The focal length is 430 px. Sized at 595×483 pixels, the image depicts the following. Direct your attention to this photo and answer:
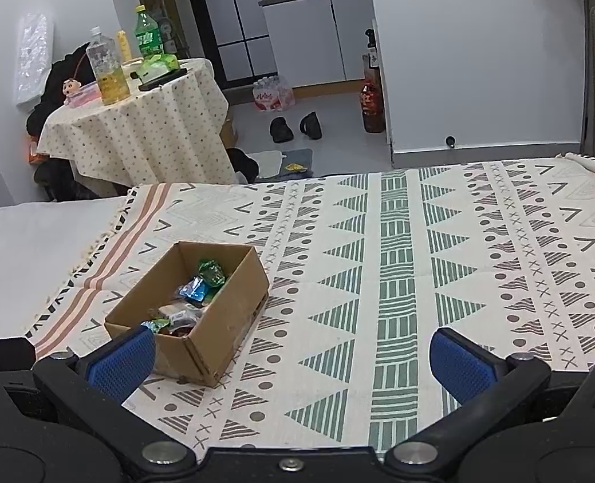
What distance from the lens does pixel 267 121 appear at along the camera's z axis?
108.98 inches

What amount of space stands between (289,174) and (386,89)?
63.1 centimetres

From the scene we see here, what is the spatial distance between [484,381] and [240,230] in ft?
2.690

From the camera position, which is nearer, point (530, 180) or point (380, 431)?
point (380, 431)

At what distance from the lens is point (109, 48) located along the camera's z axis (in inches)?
40.35

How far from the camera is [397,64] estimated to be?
5.438 ft

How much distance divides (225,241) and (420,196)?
0.407 metres

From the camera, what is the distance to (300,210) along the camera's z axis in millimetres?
904

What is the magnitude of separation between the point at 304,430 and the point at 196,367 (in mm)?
155

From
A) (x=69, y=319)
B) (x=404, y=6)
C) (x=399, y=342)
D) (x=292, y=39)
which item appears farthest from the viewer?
(x=292, y=39)

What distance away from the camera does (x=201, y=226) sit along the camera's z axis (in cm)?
93.8

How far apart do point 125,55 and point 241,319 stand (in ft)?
4.135

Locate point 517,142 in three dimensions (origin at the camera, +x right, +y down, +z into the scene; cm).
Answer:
(101.5, -44.9, 174.7)

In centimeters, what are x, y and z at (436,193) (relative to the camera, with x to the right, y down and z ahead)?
(28.1, -9.6, 83.3)

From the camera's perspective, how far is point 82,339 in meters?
0.680

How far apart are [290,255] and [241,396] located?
30.7 centimetres

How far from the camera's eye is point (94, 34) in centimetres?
99.8

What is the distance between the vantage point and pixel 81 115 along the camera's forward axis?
1082mm

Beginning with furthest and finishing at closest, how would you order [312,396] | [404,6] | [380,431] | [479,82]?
[479,82], [404,6], [312,396], [380,431]

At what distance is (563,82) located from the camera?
5.004 ft

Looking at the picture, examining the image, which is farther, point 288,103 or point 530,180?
point 288,103

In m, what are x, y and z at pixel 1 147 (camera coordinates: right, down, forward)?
(-1.348, -0.417, 1.573)

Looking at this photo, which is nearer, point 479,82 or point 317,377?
point 317,377
